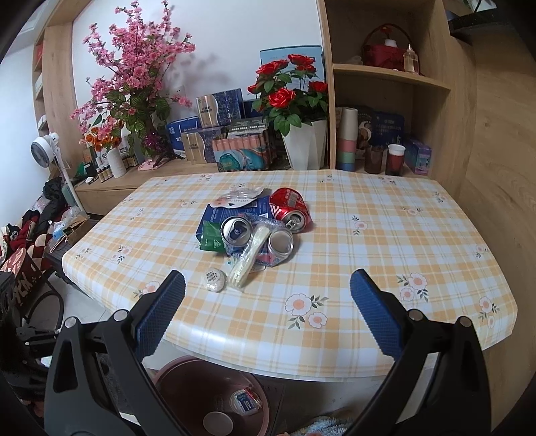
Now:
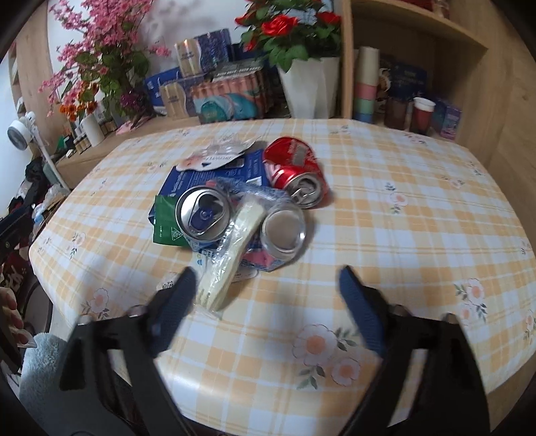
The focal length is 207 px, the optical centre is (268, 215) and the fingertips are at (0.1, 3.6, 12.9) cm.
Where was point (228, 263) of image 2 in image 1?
[249, 259]
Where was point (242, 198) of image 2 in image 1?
[257, 224]
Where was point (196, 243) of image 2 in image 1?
[231, 248]
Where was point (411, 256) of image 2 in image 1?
[363, 259]
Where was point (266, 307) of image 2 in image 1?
[270, 285]
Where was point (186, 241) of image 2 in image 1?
[224, 247]
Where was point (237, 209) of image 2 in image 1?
[254, 230]
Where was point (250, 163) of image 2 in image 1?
[260, 204]
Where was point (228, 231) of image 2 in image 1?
[249, 241]
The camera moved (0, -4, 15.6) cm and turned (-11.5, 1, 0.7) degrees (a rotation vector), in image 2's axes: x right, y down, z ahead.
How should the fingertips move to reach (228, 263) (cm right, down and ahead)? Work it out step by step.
Same point in image 1: (249, 259)
Lens distortion: small
With the camera's turn undone = (249, 259) rotated by (11.5, -1, -0.7) degrees = (246, 217)
Disparity in y = 217 − 263 = -46 px
Pixels from centre = 217 − 215 = 2 px
Depth = (focal length × move down − pixels from centre × move ahead) / disparity = (207 × (-4) − 2 × 15.6) / (-46) = (-828 − 31.2) / (-46) = -859.2 / (-46) = 18.7 cm
Right of the camera ≈ -3.8 cm
Down from the camera ≈ 4.6 cm
Offset = (right, down, depth) − fingertips = (-3.8, 4.6, 18.7) − (0.1, 3.6, 12.9) = (-3.9, 1.0, 5.8) cm
Would the fingertips close on that exact spot? no
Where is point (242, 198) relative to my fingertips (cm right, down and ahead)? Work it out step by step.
Same point in image 1: (257, 224)
Lens distortion: too large to triangulate
Estimated depth ≈ 19.6 cm
Right of the camera = (x − centre x) × depth / focal length = (242 − 268) × 19.6 / 207 = -2.5 cm
Down from the camera = (y − centre y) × depth / focal length = (198 − 215) × 19.6 / 207 = -1.6 cm
Offset = (right, down, depth) − fingertips = (-2.5, -1.6, 19.6) − (0.1, 3.6, 12.9) = (-2.6, -5.2, 6.7) cm
Would the fingertips close on that exact spot? no
